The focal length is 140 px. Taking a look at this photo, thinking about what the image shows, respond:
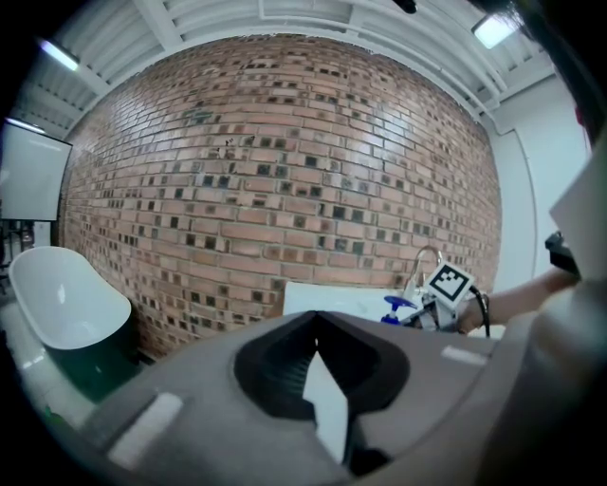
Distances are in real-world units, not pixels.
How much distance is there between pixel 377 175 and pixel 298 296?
0.569 meters

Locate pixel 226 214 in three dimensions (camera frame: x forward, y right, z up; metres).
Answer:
(0.479, -0.308, 0.098)

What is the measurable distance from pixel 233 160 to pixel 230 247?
33.3cm

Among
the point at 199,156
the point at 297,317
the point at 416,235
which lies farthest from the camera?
the point at 416,235

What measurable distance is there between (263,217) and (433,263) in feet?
2.725

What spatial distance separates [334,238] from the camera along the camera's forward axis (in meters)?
0.526

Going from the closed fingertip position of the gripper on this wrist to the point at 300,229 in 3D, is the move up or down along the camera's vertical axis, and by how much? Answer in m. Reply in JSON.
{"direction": "up", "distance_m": 0.097}

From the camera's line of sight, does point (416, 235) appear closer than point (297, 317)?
No

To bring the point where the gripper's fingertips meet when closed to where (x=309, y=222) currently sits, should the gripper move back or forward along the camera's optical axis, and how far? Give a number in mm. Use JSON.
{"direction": "forward", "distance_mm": 404}

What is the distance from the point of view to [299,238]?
0.513 metres

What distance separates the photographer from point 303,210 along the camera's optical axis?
50.9cm

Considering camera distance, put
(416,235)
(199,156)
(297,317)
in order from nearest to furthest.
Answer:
1. (297,317)
2. (199,156)
3. (416,235)

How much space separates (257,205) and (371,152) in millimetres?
516

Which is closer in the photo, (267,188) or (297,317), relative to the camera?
(297,317)

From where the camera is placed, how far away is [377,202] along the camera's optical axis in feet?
1.761

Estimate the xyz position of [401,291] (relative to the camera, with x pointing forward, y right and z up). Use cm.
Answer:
(55.2, 41.0, -22.6)

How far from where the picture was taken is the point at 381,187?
53.5cm

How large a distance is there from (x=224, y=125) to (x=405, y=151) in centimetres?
82.5

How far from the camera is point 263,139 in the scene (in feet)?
1.558

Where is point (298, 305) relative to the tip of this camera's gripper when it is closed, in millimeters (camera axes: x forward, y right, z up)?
(330, -44, -155)

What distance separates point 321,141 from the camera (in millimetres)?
499

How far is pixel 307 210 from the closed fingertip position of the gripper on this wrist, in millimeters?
434

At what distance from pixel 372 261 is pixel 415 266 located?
0.183 metres

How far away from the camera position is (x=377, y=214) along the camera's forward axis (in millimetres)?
540

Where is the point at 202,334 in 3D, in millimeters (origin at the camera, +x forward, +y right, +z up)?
(489, -485, -424)

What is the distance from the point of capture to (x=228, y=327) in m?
0.501
